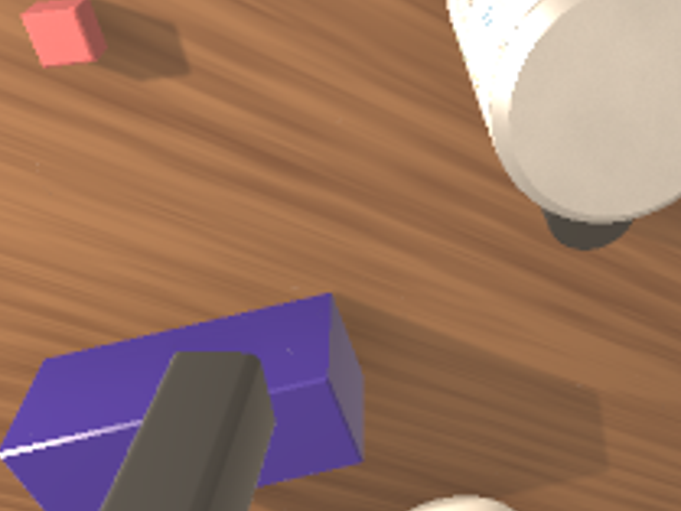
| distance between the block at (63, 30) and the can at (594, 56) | 18.5 centimetres. |
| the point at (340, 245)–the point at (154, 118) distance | 8.7 centimetres. |
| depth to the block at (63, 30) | 29.4 centimetres. |
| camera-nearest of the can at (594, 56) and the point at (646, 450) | The can at (594, 56). |
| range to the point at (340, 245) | 35.2 centimetres. |
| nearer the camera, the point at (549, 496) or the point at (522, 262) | The point at (522, 262). |
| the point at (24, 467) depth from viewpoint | 33.6 centimetres. |
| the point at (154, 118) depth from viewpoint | 32.7 centimetres. |
